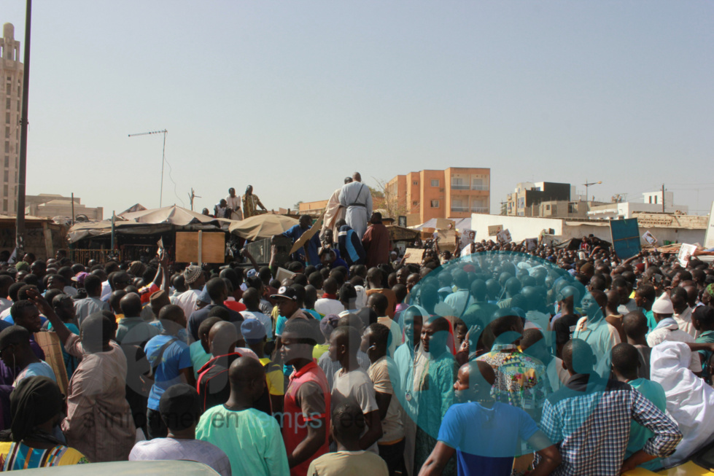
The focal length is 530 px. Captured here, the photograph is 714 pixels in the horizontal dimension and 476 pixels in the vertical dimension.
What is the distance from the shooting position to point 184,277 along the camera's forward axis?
6.57 meters

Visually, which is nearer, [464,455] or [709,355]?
[464,455]

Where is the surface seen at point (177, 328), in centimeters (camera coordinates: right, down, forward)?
(-144, 73, 427)

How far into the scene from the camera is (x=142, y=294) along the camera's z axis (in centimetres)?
659

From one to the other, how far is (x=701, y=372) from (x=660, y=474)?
5.49 feet

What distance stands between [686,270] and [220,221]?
1130 centimetres

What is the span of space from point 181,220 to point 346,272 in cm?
737

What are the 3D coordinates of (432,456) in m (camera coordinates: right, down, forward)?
(0.40, 1.15, 2.79)

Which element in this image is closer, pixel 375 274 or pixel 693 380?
pixel 693 380

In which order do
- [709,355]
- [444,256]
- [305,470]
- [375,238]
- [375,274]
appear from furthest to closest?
[444,256], [375,238], [375,274], [709,355], [305,470]

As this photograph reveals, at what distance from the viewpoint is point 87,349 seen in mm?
3660

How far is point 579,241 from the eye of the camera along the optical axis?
25.2 m

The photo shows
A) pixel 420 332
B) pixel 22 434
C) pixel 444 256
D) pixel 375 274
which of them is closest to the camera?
pixel 22 434

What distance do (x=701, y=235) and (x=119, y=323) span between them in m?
40.7

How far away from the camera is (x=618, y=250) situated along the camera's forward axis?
1561 centimetres

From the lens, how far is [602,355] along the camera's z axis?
443cm

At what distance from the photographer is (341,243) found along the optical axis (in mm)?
9531

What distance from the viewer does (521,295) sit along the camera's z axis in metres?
5.65

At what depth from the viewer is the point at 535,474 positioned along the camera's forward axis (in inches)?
118

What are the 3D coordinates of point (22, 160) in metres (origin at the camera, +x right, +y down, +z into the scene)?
(-7.13, -1.65, 11.33)

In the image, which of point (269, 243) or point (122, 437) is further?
point (269, 243)

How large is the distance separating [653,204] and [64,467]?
262 ft

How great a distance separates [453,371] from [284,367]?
5.69ft
